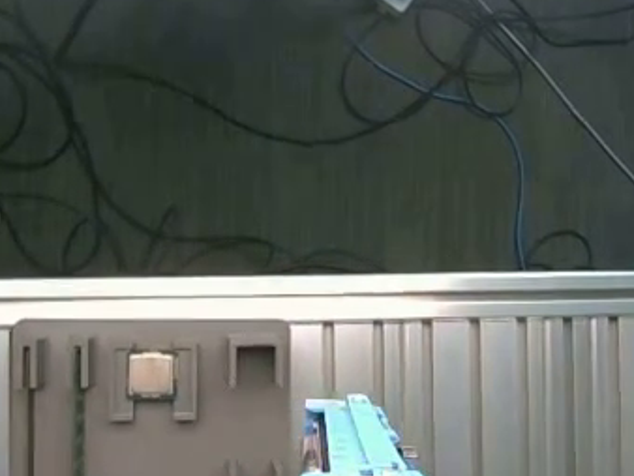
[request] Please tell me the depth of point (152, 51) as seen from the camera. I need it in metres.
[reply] Approximately 1.412 metres
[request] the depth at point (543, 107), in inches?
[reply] Approximately 58.7 inches
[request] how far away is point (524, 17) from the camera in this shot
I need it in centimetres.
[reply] Approximately 149.8 centimetres
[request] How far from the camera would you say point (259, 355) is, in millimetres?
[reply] Approximately 561 millimetres
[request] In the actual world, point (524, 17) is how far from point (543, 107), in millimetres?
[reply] Approximately 183 millimetres
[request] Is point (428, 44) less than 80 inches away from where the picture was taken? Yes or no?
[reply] Yes
